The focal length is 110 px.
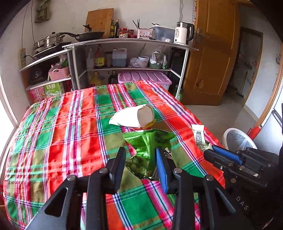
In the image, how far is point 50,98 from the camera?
0.320 metres

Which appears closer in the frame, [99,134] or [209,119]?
[99,134]

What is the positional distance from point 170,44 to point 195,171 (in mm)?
1019

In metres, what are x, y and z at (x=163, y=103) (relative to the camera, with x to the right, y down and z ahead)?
(0.073, -0.054, 0.330)

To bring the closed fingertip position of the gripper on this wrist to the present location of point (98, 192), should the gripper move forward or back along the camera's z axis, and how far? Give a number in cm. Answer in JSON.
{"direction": "back", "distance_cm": 7.7}

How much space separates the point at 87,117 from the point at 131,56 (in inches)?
45.07

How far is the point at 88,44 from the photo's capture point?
708 mm

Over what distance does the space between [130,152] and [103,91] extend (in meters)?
0.258

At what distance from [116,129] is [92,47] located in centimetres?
111.3

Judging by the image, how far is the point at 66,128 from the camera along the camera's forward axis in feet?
0.739

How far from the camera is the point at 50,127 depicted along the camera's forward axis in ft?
0.723

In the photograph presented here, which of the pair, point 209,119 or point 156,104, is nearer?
point 156,104

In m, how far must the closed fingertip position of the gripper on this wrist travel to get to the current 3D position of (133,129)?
0.118

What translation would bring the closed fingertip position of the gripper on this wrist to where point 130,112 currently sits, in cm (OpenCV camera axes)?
(-1.7, -5.1, 7.3)

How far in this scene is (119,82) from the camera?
0.933m

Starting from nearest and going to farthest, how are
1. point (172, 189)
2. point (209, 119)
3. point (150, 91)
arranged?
point (172, 189)
point (150, 91)
point (209, 119)

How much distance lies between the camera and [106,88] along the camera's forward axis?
0.381m

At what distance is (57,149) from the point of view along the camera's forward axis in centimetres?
17.7

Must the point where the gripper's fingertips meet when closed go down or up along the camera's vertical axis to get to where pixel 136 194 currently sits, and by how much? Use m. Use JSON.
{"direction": "down", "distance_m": 0.077}

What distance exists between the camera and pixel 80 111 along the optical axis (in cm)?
27.4

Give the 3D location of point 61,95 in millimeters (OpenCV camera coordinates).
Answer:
(-300, -102, 333)

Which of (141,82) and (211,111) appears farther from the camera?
(211,111)

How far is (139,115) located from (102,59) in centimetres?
108.0

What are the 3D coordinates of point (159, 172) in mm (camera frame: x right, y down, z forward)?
(18, 47, 94)

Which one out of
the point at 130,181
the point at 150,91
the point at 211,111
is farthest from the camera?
the point at 211,111

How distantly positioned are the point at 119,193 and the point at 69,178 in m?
0.105

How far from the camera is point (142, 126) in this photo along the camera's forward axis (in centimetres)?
20.2
